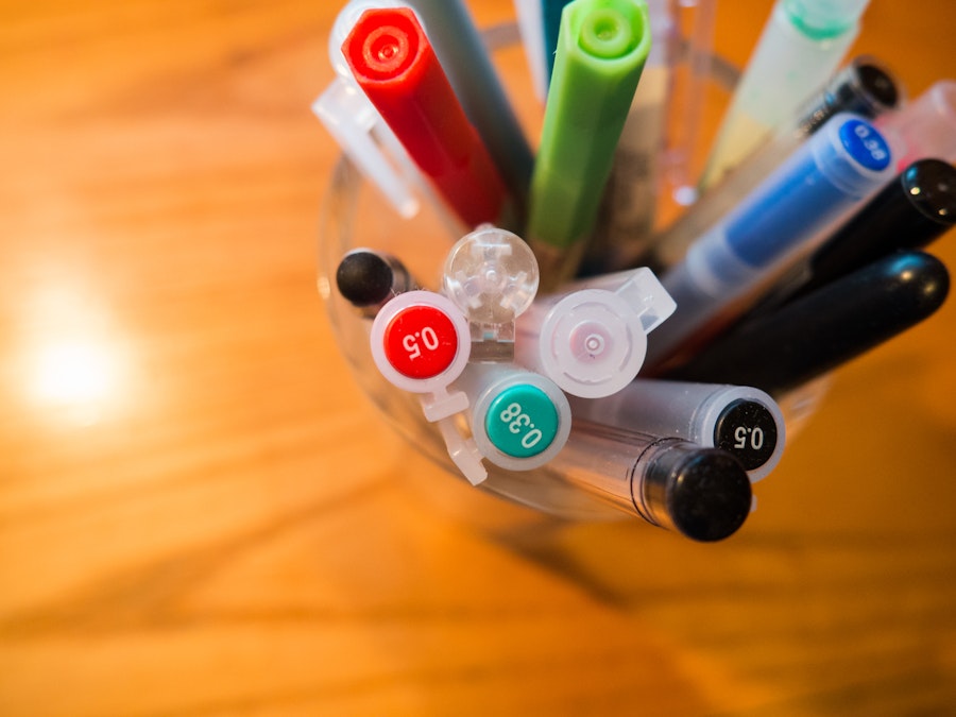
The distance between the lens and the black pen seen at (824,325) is 0.141 m.
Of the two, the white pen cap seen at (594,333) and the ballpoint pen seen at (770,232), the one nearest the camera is the white pen cap.
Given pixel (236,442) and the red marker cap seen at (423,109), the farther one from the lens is pixel (236,442).
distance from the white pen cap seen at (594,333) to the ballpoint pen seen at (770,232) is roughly 0.039 m
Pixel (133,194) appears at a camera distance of 0.199 m.
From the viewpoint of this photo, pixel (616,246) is 0.186 m away.
